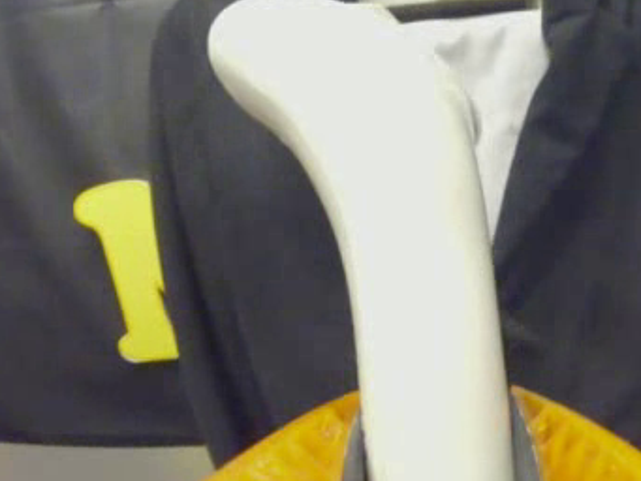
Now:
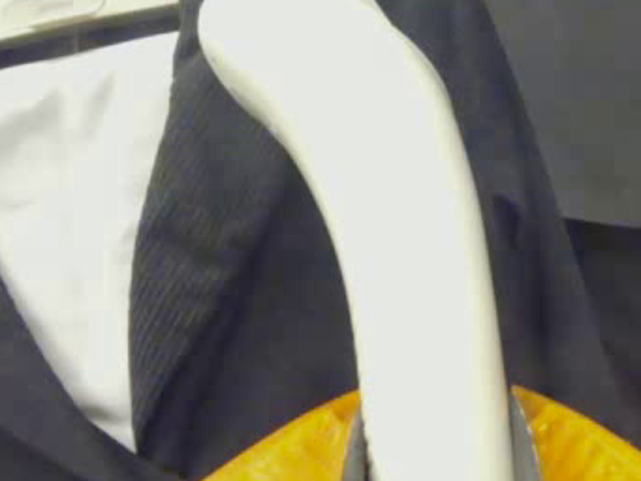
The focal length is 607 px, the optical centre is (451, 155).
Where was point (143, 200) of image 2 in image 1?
[525, 111]
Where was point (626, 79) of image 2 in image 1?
out of view
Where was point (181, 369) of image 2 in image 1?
[540, 220]
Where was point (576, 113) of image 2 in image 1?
out of view
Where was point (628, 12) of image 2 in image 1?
out of view
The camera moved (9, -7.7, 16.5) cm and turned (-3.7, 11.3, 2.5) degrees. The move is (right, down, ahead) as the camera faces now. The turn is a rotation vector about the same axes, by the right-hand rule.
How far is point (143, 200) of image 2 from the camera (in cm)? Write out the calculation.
In image 1: (525, 111)
Lens distortion: too large to triangulate
Estimated depth ~ 21.5 cm
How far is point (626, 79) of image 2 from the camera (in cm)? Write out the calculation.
In image 1: out of view, so can't triangulate
Estimated depth ~ 52.4 cm
